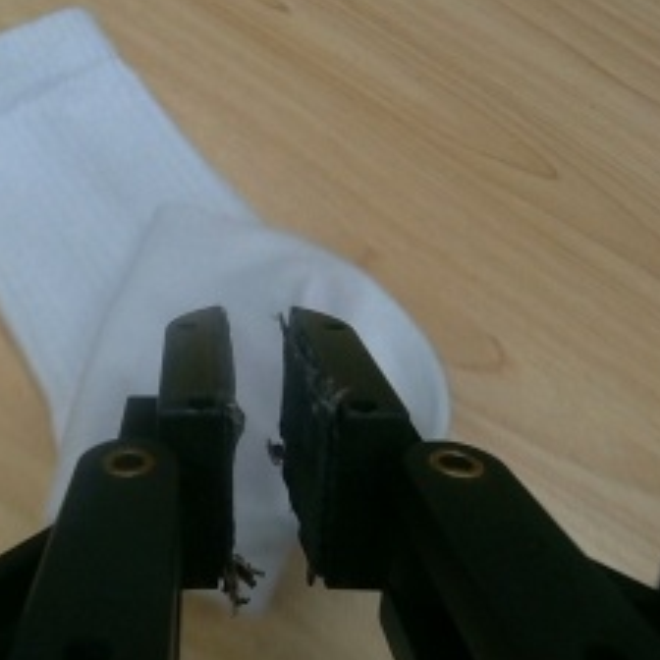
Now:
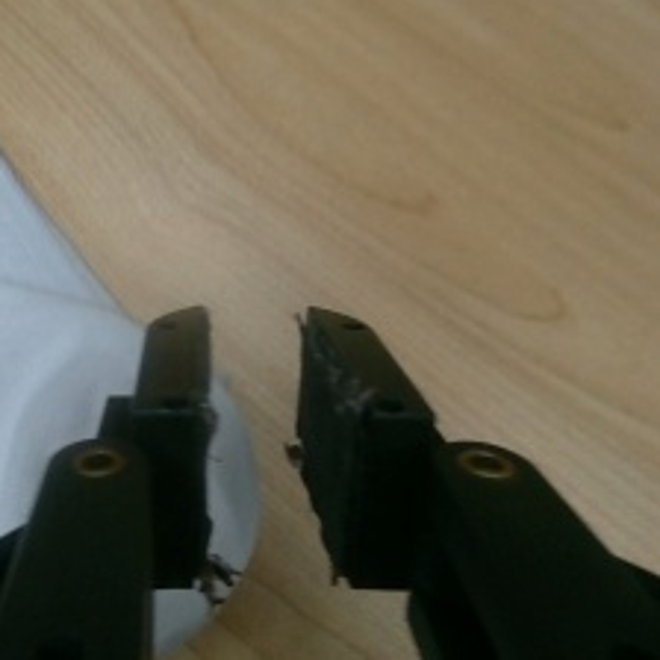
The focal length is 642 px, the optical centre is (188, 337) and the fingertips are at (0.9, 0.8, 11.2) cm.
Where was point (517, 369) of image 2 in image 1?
[461, 419]
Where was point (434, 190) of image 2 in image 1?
[373, 243]
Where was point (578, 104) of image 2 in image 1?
[510, 155]
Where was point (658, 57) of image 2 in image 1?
[583, 108]
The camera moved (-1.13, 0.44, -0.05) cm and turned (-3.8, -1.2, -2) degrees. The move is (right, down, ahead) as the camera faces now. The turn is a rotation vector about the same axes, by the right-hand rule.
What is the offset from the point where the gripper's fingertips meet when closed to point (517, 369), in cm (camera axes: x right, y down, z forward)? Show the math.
Match in image 1: (461, 419)
Lens distortion: small
Without the rotation = (461, 419) rotated by (3.8, 1.2, 2) degrees = (473, 386)
Shift in x = 473 - 517 = -44 px
Pixels from centre = 473 - 188 = 285 px
Depth = (focal length · move right - pixels from centre · move ahead) / shift = (642 · (-1.13) - 285 · (-0.05)) / (-44) = (-725.46 - (-14.25)) / (-44) = -711.21 / (-44) = 16.2 cm
Right of the camera = (x - centre x) · depth / focal length = (517 - 188) · 16.2 / 642 = 8.3 cm
Down from the camera = (y - centre y) · depth / focal length = (369 - 337) · 16.2 / 642 = 0.8 cm
From the fingertips = (right, down, depth) - fingertips = (8.3, 0.8, 16.2) - (0.9, 0.8, 11.2) = (7.4, 0.0, 5.0) cm
Between the fingers? no
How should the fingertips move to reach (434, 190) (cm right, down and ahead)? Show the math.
Match in image 1: (373, 243)
Lens distortion: small
Without the rotation = (373, 243) rotated by (3.8, 1.2, 2) degrees = (394, 205)
Shift in x = 394 - 434 = -40 px
Pixels from centre = 394 - 188 = 206 px
Depth = (focal length · move right - pixels from centre · move ahead) / shift = (642 · (-1.13) - 206 · (-0.05)) / (-40) = (-725.46 - (-10.3)) / (-40) = -715.16 / (-40) = 17.9 cm
Right of the camera = (x - centre x) · depth / focal length = (434 - 188) · 17.9 / 642 = 6.9 cm
Down from the camera = (y - centre y) · depth / focal length = (190 - 337) · 17.9 / 642 = -4.1 cm
From the fingertips = (right, down, depth) - fingertips = (6.9, -4.1, 17.9) - (0.9, 0.8, 11.2) = (6.0, -4.9, 6.7) cm
Between the fingers? no
